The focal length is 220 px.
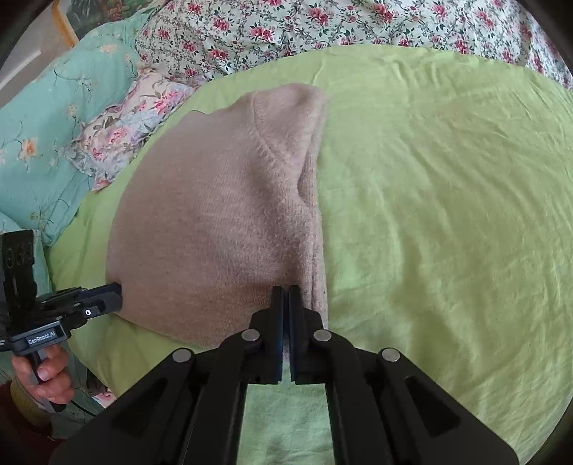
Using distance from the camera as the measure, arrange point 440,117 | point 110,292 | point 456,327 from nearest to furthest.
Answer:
1. point 456,327
2. point 110,292
3. point 440,117

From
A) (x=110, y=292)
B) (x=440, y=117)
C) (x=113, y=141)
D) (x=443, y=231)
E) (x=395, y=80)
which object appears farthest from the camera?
(x=113, y=141)

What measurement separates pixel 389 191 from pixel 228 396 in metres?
0.170

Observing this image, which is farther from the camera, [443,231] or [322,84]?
[322,84]

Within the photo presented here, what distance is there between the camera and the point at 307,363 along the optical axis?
0.222ft

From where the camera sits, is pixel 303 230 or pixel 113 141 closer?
pixel 303 230

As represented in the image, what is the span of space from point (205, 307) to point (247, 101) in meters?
0.208

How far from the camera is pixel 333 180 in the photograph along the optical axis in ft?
0.611

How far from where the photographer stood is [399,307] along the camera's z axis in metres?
0.112

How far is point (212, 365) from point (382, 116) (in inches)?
11.24

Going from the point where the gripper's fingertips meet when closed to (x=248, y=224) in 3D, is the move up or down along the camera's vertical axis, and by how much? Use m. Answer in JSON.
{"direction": "up", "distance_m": 0.044}

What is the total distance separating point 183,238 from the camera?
14.7cm

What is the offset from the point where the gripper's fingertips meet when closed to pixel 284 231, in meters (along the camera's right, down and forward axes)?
(-0.001, -0.040, -0.001)

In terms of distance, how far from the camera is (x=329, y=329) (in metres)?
0.121

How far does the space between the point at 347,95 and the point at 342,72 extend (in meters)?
0.086

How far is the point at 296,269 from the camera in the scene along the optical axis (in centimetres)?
12.2

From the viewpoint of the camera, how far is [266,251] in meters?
0.129

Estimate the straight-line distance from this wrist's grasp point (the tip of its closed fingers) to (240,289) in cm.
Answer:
2.8

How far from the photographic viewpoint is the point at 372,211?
0.156m

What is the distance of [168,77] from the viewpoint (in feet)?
1.651

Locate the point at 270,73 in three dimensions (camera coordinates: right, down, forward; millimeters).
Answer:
(-29, -349, 379)

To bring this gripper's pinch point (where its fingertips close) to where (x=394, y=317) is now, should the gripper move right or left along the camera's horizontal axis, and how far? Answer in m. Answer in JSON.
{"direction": "right", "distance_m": 0.062}

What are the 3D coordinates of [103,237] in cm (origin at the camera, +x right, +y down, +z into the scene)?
(-32.0, 0.1, 29.7)

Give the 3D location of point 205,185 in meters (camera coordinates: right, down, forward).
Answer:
(-0.058, -0.038, 0.153)

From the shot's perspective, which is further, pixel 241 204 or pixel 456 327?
pixel 241 204

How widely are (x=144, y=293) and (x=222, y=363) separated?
0.134 m

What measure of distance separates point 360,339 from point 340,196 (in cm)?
11.1
